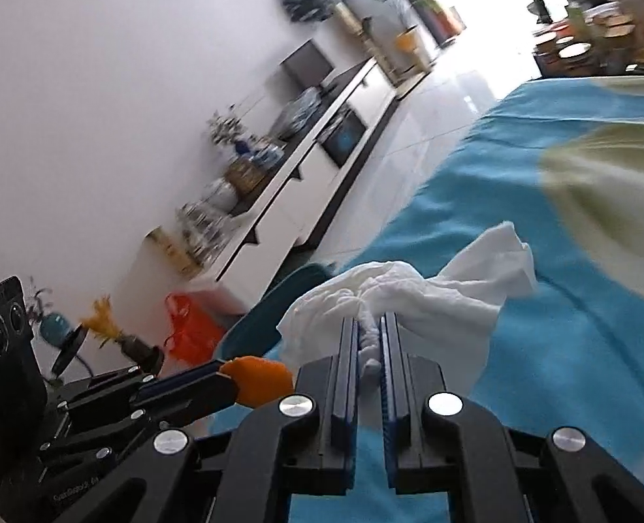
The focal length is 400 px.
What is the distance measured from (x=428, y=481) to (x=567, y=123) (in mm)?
305

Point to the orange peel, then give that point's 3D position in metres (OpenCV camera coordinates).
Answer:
[260, 376], at (-0.031, 0.057, 0.194)

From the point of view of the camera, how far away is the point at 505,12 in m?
2.906

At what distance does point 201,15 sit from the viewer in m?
2.141

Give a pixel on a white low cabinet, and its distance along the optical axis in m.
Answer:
[297, 183], 2.070 m

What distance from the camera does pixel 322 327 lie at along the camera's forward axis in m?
0.139

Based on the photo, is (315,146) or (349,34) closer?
(315,146)

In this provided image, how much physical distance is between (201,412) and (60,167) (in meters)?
1.880

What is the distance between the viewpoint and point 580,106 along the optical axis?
0.868 feet

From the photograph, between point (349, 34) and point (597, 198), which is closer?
point (597, 198)

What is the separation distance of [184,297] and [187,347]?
0.248 metres

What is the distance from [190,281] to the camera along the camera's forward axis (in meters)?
1.839

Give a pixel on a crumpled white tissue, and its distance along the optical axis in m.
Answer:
[413, 302], 0.127 m

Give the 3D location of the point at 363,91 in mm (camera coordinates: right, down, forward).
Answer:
(269, -1164, 2568)

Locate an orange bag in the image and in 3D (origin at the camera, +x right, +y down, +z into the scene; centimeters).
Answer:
(192, 324), at (-58.0, 28.6, 171.6)

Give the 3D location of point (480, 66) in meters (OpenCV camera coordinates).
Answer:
(1.087, -1.356, 2.409)

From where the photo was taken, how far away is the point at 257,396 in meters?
0.192

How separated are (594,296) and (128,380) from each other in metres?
0.258

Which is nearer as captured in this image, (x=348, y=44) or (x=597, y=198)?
(x=597, y=198)

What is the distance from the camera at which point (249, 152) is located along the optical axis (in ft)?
7.058

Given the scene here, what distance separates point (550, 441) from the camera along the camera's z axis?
64 mm
